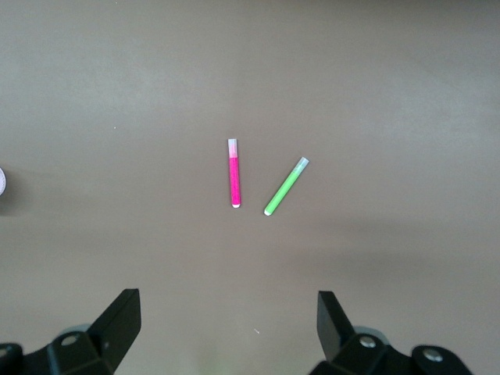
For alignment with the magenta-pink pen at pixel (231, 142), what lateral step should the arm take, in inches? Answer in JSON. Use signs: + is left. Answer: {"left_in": 0.9}
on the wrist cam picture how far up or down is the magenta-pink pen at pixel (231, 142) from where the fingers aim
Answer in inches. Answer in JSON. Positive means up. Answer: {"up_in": 3.9}
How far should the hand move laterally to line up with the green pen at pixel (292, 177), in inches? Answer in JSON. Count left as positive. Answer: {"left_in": -3.7}
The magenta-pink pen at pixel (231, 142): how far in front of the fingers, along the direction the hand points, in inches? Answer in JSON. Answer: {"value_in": 16.9}
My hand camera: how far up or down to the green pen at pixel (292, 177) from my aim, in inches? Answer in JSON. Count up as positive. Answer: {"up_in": 1.3}
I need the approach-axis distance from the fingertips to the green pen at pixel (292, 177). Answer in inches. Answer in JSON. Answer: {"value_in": 16.7}
